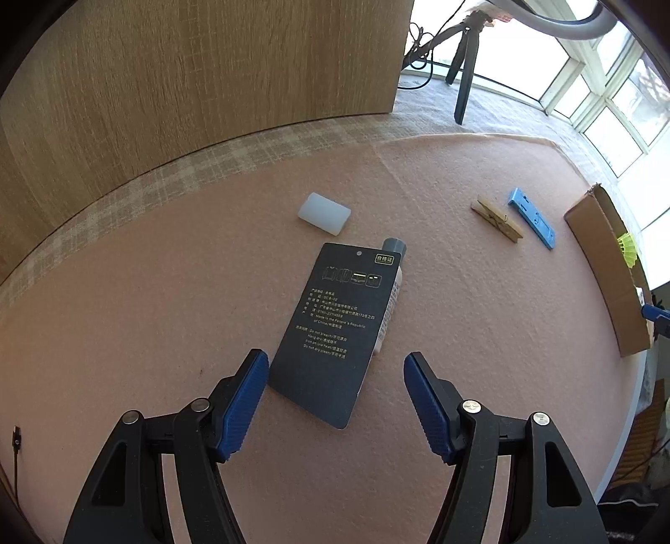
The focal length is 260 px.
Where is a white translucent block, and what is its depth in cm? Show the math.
Position in the image: (325, 214)
Opposite edges: (303, 203), (345, 224)
Size in the image = sqrt((345 - 303)^2 + (224 - 203)^2) = 47 px
Physical size ≈ 3.0 cm
Depth = focal length * physical size / size in the image = 260 * 3.0 / 47 = 16.6 cm
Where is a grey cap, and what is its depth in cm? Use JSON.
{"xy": [395, 245], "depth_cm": 15.4}
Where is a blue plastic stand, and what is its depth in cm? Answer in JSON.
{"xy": [532, 218], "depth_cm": 21.6}
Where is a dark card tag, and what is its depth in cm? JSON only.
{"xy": [331, 331], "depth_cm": 13.0}
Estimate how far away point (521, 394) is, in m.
0.146
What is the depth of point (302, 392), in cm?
11.7
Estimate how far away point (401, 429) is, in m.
0.126
